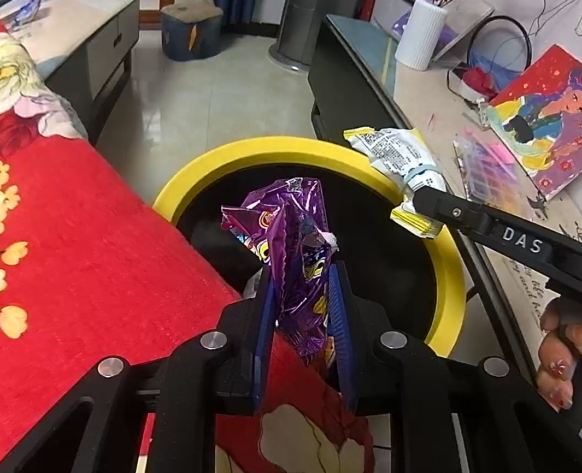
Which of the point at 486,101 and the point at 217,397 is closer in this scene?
the point at 217,397

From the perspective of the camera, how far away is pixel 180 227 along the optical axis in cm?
27.6

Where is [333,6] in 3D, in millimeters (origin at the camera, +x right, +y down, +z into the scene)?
(205, -1120, 1365)

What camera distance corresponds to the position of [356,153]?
1.151 ft

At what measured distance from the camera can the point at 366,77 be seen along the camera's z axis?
0.73 metres

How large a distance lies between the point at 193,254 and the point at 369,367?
5.08 inches

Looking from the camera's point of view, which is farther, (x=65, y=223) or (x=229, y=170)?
(x=229, y=170)

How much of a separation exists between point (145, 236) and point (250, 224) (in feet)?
0.24

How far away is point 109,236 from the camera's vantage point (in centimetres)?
16.3

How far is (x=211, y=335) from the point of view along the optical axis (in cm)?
8.3

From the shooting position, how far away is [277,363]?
0.15 metres

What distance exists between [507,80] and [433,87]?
0.23 m

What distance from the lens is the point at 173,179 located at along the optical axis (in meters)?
0.28

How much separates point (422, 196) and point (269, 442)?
0.17 meters

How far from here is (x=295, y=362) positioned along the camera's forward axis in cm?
15.3

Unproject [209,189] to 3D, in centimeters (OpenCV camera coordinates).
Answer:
(-7.6, -4.3, 30.6)

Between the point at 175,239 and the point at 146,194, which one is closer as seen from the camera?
the point at 175,239

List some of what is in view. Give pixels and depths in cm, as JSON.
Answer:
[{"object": "bag", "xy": [401, 166], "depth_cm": 22.5}, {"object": "red floral blanket", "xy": [26, 243], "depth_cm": 14.3}, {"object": "yellow-rimmed bin", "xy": [211, 183], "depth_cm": 30.5}, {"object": "crumpled purple wrapper", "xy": [293, 265], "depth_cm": 12.4}, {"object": "grey coffee table", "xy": [81, 24], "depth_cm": 67.2}, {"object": "blue stool", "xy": [190, 33], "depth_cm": 131.6}]
